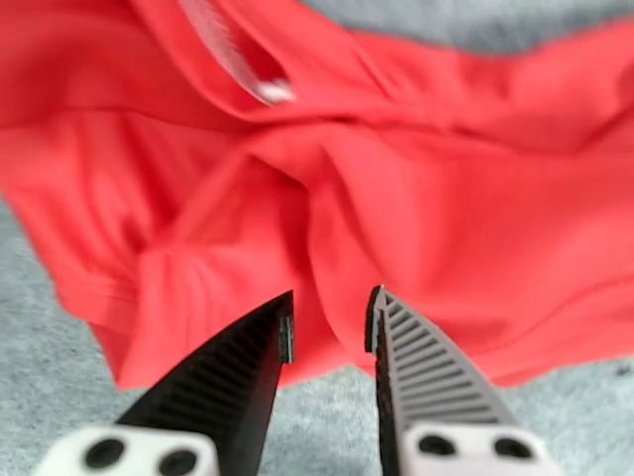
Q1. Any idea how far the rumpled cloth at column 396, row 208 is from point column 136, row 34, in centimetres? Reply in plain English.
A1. Straight-line distance, the rumpled cloth at column 396, row 208 to point column 136, row 34: 9.1 centimetres.

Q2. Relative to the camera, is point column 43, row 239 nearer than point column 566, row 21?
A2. No

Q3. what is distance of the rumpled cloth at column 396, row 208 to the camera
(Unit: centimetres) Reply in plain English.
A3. The photo places the rumpled cloth at column 396, row 208 at a depth of 14.4 centimetres.

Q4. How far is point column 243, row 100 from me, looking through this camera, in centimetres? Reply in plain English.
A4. The z-distance from the camera to point column 243, row 100 is 12.9 centimetres.

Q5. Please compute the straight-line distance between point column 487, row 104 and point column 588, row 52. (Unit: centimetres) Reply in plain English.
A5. As the crow flies, point column 487, row 104 to point column 588, row 52 is 3.3 centimetres.

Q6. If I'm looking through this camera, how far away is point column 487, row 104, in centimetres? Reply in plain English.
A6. The z-distance from the camera to point column 487, row 104 is 13.6 centimetres.

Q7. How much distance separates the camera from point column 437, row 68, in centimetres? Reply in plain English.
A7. The depth at point column 437, row 68 is 13.4 centimetres.

